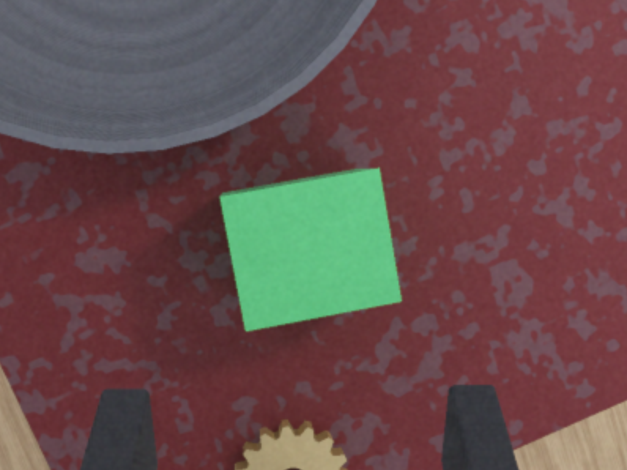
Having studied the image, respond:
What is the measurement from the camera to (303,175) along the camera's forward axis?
27.5 cm

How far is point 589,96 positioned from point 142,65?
134mm

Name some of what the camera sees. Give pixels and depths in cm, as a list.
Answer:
- block [311,248]: 23.0 cm

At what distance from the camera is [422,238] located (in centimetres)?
27.9

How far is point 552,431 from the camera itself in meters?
0.287

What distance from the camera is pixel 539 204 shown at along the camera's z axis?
0.282m

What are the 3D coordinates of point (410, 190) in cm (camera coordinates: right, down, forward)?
(2.9, -1.4, 27.8)

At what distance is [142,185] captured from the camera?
10.68 inches

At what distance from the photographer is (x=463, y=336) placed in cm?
28.3

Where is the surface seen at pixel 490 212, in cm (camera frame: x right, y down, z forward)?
(5.4, -0.7, 28.1)

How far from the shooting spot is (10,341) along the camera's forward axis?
0.889 ft

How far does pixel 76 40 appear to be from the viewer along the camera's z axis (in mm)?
259
